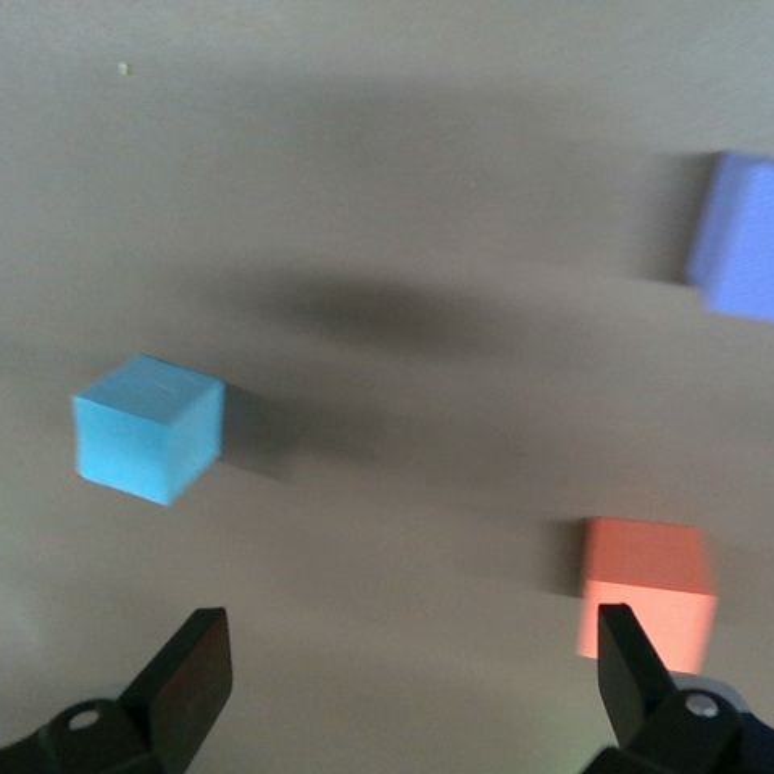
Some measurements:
If the robot kept only the right half of the image, would the orange block located at (647, 565) still be visible?
yes
Starting a slow upward pan at the bottom of the picture, which would a viewer see before the other: the blue block located at (149, 420) or the orange block located at (647, 565)?
the orange block
If the robot grabbed at the view's centre and missed the orange block located at (647, 565), on which side of the orange block located at (647, 565) did that attempt land, right or left?
left
